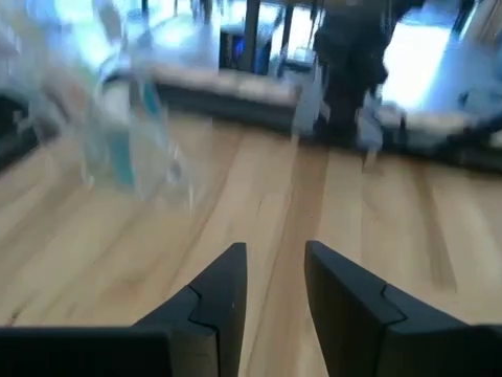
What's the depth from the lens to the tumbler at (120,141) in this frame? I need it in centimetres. 33.5 cm.
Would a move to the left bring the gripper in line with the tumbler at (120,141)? Yes.
